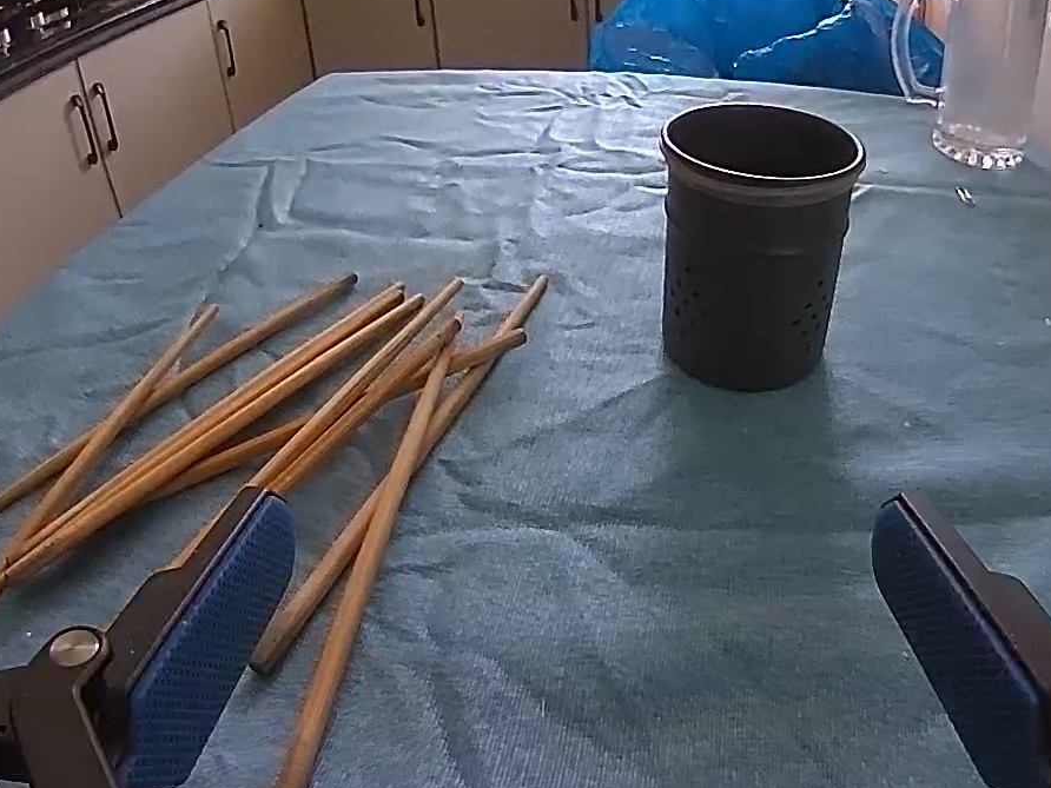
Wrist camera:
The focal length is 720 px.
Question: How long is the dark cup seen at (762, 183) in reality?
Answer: 12.3 centimetres

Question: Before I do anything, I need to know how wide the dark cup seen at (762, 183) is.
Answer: 6.9 centimetres

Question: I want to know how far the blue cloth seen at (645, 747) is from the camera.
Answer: 17.0 centimetres

